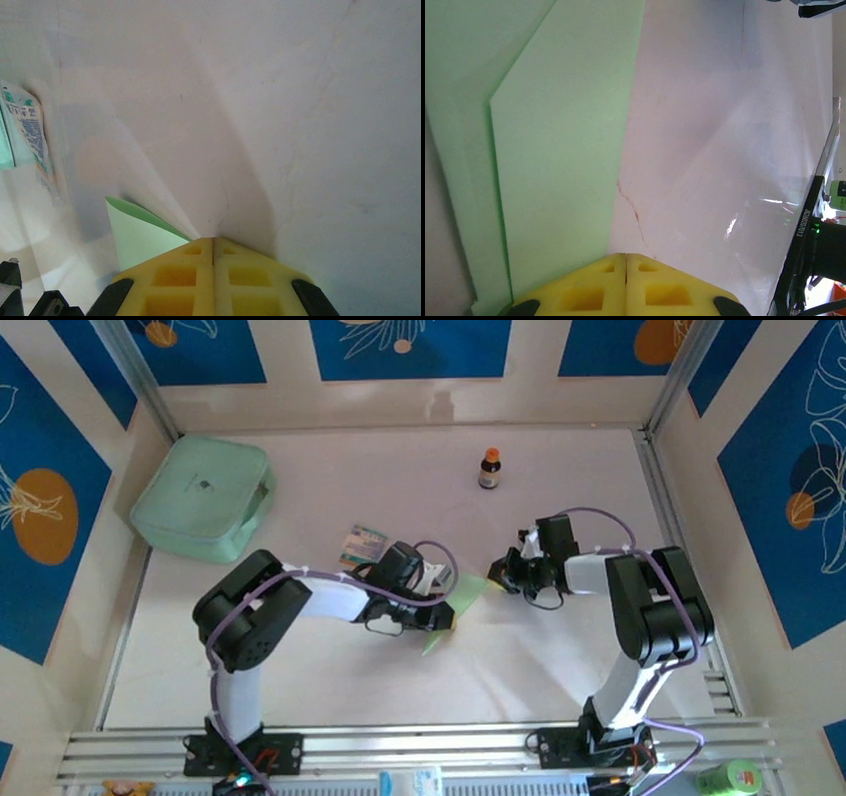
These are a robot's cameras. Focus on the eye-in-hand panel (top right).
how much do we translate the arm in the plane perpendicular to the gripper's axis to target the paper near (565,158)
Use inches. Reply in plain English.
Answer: Slide 0.7in to the left and 1.5in up.
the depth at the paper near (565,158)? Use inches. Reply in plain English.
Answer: Somewhere near 3.2in.
